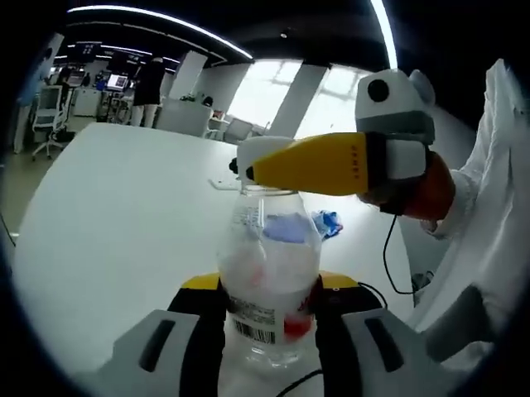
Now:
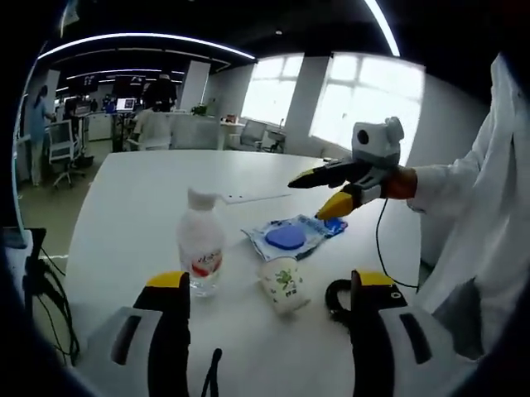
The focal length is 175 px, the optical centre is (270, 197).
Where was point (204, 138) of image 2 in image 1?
[190, 127]
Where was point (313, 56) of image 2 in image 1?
[311, 65]
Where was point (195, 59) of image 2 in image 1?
[194, 49]
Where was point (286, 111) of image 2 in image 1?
[274, 114]
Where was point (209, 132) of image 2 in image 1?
[196, 121]
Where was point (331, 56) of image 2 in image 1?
[329, 68]
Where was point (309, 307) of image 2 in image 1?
hidden
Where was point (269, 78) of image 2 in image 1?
[262, 80]
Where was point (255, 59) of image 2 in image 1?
[252, 59]
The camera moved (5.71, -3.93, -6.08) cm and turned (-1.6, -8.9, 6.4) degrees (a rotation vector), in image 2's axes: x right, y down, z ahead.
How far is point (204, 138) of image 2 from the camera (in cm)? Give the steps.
In image 1: (190, 127)
Lens distortion: too large to triangulate
Depth ≈ 151.6 cm
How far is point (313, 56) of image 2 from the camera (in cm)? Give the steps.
In image 1: (311, 65)
Lens distortion: too large to triangulate
Depth ≈ 252.6 cm
